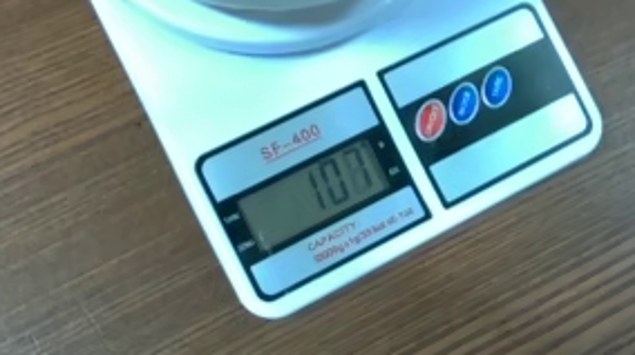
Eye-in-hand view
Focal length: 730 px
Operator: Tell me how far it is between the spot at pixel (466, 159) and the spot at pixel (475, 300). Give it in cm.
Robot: Approximately 5.3 cm.
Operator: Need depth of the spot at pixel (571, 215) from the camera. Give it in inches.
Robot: Roughly 11.1 in from the viewpoint.
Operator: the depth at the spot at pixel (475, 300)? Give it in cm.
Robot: The spot at pixel (475, 300) sits about 27.0 cm away.
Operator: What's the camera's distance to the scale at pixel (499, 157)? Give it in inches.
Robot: Looks like 10.4 in.
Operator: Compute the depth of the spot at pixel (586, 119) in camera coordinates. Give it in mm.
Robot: The depth is 271 mm.
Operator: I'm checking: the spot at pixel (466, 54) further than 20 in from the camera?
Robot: No.
